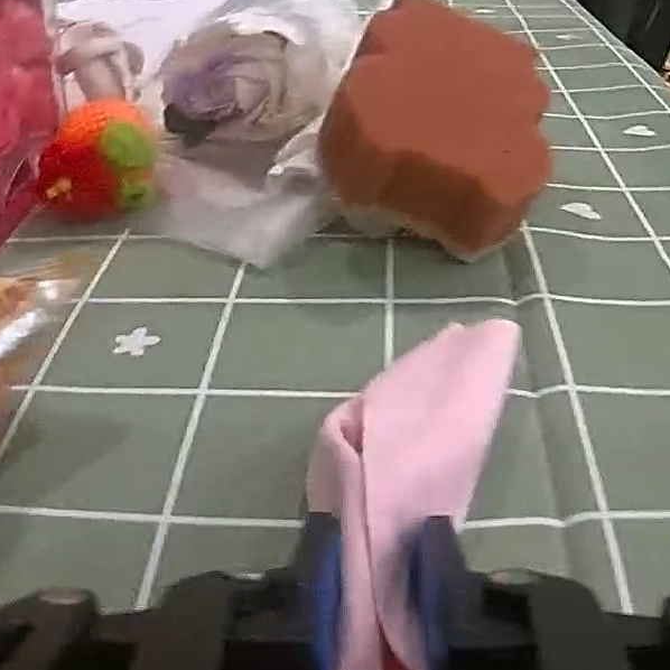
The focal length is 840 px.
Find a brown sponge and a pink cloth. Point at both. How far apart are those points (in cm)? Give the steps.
Brown sponge: at (433, 140), depth ≈ 25.2 cm
Pink cloth: at (410, 448), depth ≈ 16.0 cm
Difference in the image plane ≈ 8.2 cm
Depth difference = 25.2 − 16.0 = 9.2 cm
Straight-line distance = √(difference in the image plane² + depth difference²) = √(8.2² + 9.2²) = 12.3 cm
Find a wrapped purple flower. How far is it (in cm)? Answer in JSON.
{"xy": [233, 84], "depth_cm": 32.5}
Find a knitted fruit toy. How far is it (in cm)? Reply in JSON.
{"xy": [99, 163], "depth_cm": 28.9}
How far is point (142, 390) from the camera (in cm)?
21.7
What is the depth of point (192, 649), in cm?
7.7
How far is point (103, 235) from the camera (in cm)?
29.4
